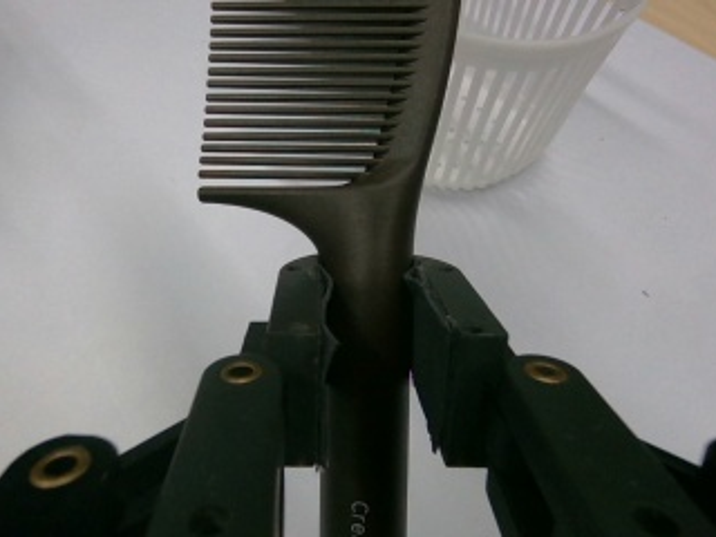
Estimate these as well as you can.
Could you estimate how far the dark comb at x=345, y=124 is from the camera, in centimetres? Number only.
8.6
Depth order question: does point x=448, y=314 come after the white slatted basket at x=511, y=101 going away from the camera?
No
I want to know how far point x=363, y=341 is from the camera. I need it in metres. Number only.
0.087
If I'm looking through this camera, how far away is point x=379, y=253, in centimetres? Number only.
8.6
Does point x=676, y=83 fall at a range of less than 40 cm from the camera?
Yes
